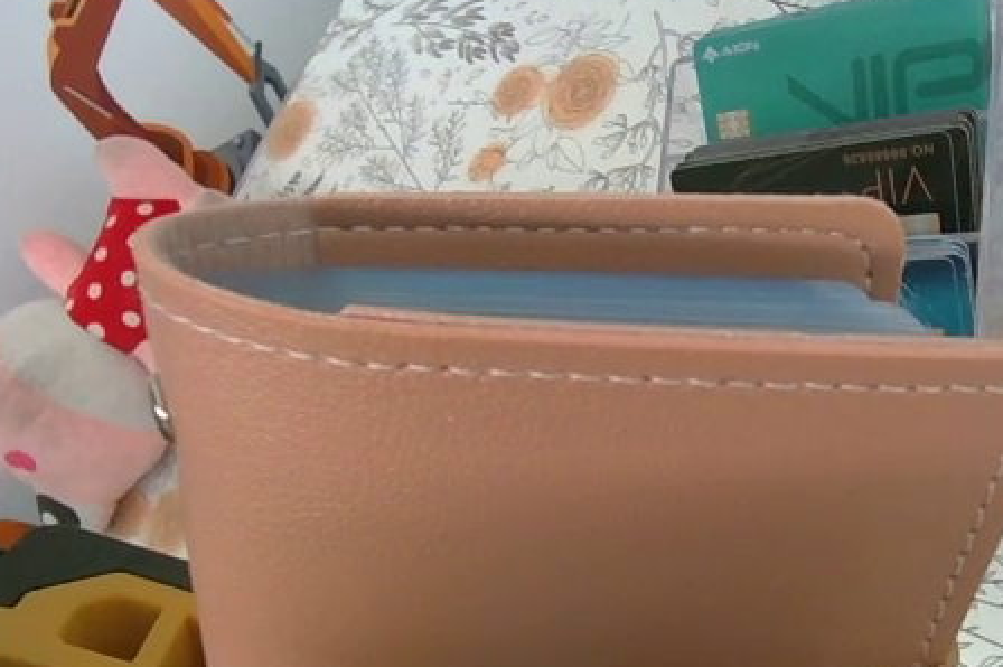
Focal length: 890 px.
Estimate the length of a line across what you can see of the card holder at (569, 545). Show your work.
True span ≈ 7.4 cm
Opposite edges: (195, 590), (975, 590)
Span in the image = 975 − 195 = 780 px
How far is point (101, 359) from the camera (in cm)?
44.5
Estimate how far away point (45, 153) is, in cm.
52.4
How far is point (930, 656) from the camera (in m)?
0.083
